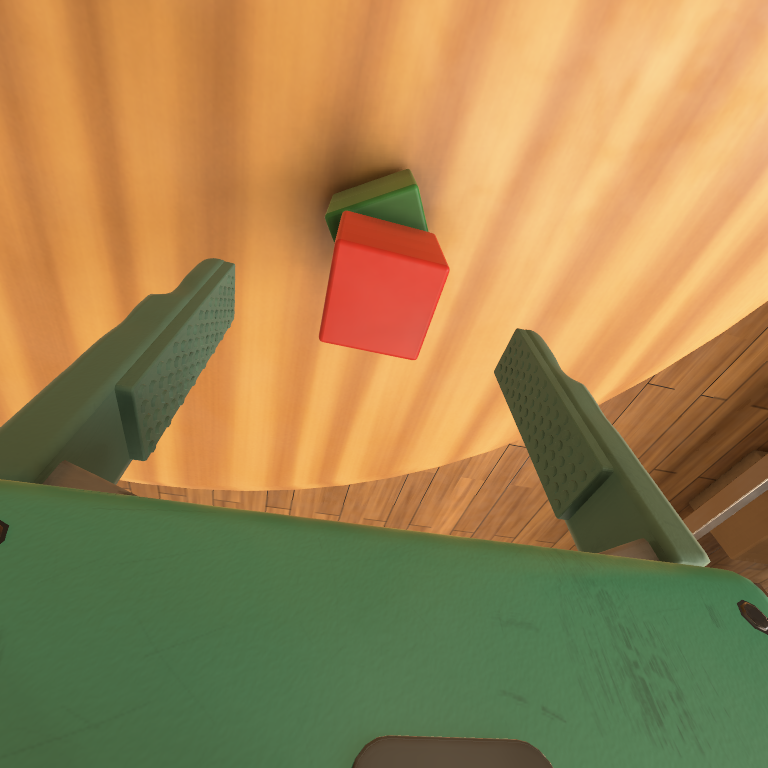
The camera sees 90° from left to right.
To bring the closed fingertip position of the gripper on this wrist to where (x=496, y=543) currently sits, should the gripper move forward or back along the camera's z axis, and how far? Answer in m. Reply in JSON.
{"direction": "back", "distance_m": 0.091}

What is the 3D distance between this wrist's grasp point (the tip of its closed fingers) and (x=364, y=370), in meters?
0.122

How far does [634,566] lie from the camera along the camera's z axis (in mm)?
55

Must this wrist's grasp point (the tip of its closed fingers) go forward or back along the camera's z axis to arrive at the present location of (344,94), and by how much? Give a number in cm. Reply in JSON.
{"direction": "forward", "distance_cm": 2.7}

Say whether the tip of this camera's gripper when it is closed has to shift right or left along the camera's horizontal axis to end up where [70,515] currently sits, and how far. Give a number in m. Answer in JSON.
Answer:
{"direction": "left", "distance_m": 0.031}

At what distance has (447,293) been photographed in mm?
231

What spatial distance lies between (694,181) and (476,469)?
3.784 feet

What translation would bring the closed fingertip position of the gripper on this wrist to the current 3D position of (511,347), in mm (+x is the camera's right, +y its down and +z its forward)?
(52, 9, 3)

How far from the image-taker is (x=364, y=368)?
264mm

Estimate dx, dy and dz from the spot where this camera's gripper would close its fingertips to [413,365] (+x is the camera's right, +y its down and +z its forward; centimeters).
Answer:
(2.3, 1.0, 11.9)

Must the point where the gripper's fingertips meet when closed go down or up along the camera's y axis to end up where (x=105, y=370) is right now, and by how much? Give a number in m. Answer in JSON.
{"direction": "down", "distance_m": 0.020}

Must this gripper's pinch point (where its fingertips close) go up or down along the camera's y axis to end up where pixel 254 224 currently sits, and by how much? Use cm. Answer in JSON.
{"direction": "up", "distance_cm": 6.3}

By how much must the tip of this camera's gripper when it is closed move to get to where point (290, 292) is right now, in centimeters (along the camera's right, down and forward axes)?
(-5.4, -3.2, 8.4)

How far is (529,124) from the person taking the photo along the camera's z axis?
0.180m

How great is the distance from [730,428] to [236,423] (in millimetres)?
1485

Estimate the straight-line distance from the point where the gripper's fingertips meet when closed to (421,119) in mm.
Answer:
108

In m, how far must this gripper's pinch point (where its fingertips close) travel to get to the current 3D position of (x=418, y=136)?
0.104

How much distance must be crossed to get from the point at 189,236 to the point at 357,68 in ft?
0.387

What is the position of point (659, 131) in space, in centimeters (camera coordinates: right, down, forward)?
(13.2, -12.1, 18.2)

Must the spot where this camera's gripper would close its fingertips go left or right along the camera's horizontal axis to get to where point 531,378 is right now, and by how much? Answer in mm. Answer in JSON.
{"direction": "right", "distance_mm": 53}
